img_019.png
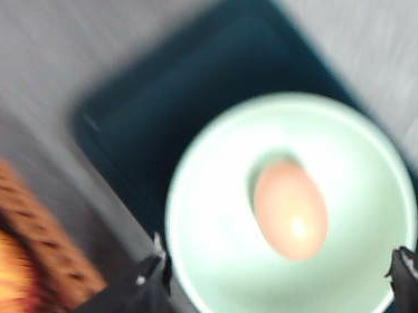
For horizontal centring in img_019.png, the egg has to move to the left.
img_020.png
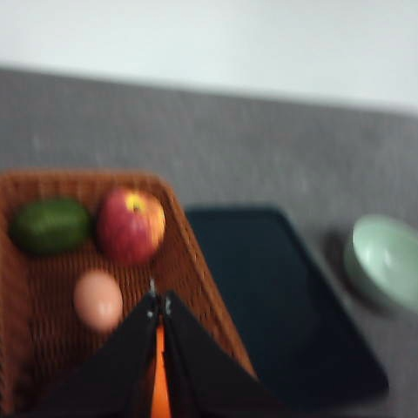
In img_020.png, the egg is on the left.
